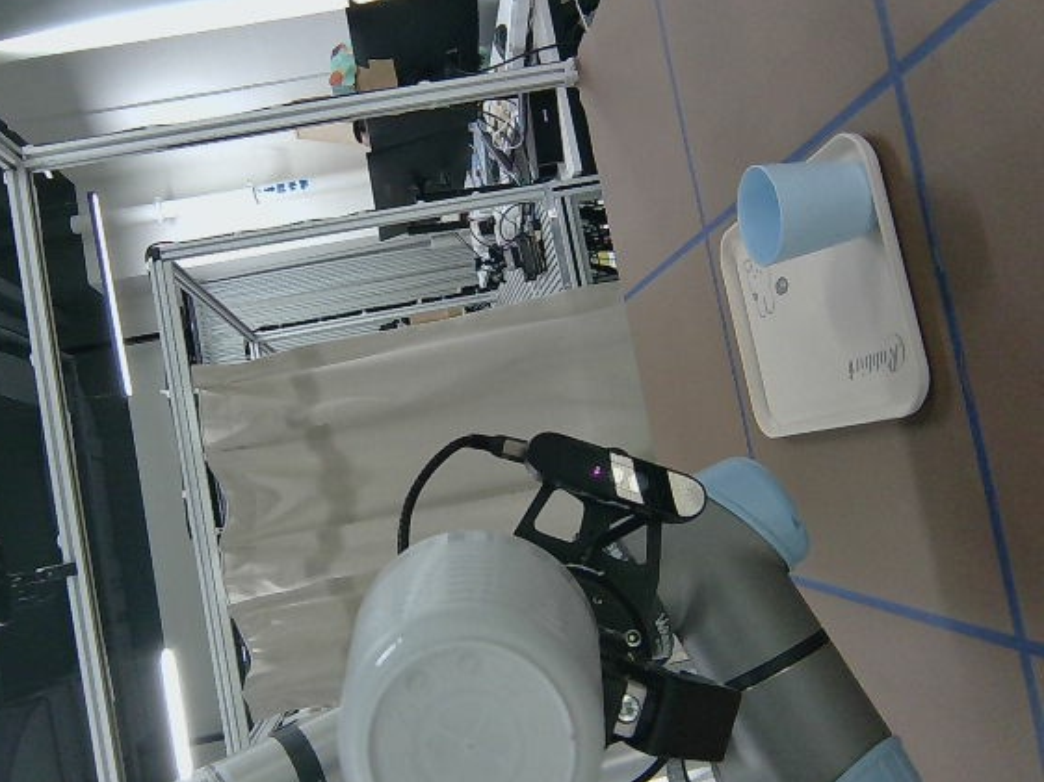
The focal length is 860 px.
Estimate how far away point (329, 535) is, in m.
1.956
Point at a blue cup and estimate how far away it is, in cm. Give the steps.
Position in the image: (797, 207)
Endpoints: (797, 163), (813, 251)
Span in the image = sqrt((813 - 797)^2 + (251 - 163)^2) = 89 px
True span: about 6.5 cm
Depth = focal length * true span / span in the image = 860 * 6.5 / 89 = 62.8 cm
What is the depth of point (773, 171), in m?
0.627
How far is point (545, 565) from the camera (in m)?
0.323
